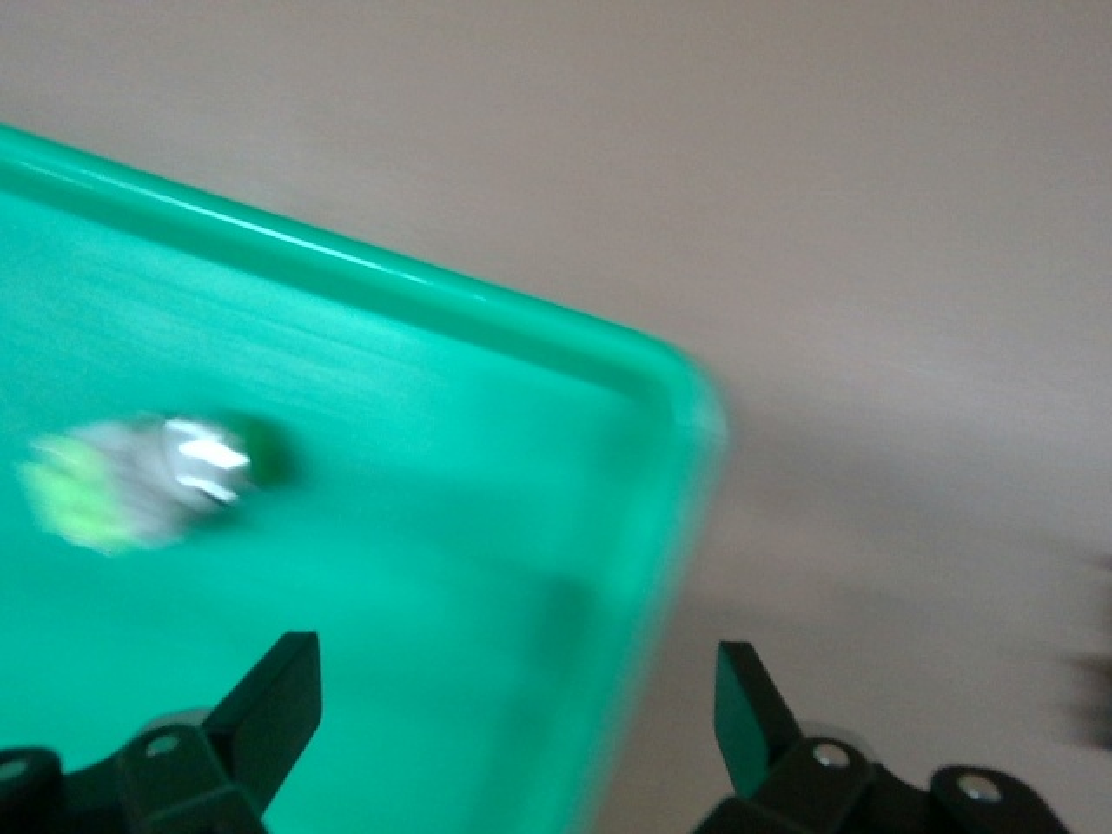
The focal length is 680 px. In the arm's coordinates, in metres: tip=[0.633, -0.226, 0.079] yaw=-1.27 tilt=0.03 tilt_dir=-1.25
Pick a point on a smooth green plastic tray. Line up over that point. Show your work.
Smooth green plastic tray: pixel (480, 525)
Where the gripper would land: (527, 575)
Gap right in the image ≈ -0.016 m
Gap up in the image ≈ 0.020 m
Image right, in the arm's axes = (cos(yaw), sin(yaw)) = (cos(-1.27), sin(-1.27)) = (0.296, -0.955)
Image up, in the arm's axes = (-sin(yaw), cos(yaw)) = (0.955, 0.296)
Move = gap right · image right + gap up · image up = -0.016 · (0.296, -0.955) + 0.020 · (0.955, 0.296) = (0.014, 0.021) m
Goal = tip + move = (0.633, -0.226) + (0.014, 0.021) = (0.647, -0.205) m
Length of the move = √(0.014² + 0.021²) = 0.025 m
Lined up before moving (within 0.02 m)? 0.025 ≥ 0.02, so no
